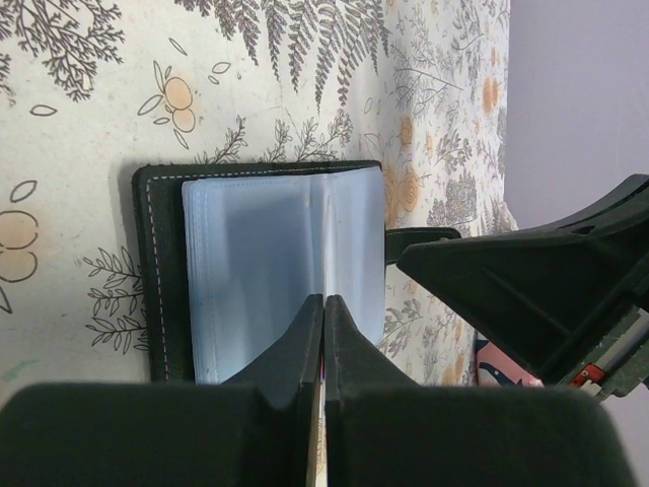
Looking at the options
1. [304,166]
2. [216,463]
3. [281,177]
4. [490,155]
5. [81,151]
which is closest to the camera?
[216,463]

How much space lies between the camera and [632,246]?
175mm

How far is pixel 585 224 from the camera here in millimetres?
187

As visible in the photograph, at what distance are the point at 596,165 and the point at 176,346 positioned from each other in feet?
1.94

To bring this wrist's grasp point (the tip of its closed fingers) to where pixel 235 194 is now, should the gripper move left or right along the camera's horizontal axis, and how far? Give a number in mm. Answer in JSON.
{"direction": "left", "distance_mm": 29}

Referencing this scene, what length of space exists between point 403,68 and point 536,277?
0.518 ft

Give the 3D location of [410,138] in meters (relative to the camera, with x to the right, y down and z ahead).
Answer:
(0.058, -0.070, 0.292)

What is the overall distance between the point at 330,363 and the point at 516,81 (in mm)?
617

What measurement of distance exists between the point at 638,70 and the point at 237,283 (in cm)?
59.7

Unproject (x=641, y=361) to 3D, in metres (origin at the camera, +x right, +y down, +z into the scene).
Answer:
(0.124, 0.046, 0.166)

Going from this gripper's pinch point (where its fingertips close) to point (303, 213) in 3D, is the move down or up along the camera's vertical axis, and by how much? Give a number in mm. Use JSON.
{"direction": "up", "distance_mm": 32}

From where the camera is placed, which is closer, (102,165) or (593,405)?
(593,405)

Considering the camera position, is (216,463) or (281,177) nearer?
(216,463)

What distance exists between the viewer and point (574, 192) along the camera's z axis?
568 millimetres

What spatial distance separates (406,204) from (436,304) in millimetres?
109

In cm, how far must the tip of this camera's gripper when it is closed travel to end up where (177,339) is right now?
4.9

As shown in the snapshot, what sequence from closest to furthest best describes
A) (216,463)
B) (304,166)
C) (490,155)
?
1. (216,463)
2. (304,166)
3. (490,155)

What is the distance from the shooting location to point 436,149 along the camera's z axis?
0.34 metres

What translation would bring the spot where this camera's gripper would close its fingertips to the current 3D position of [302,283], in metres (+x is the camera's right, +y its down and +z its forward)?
(-0.009, -0.004, 0.028)

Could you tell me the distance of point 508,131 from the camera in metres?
0.60

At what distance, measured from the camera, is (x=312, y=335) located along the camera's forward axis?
0.341 feet

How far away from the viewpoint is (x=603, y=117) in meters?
0.54

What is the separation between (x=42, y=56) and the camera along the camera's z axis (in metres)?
0.10

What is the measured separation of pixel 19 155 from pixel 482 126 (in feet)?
1.44

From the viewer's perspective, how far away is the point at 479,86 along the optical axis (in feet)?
1.43

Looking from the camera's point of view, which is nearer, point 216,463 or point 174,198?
point 216,463

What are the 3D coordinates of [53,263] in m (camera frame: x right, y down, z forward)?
(-0.066, 0.005, 0.106)
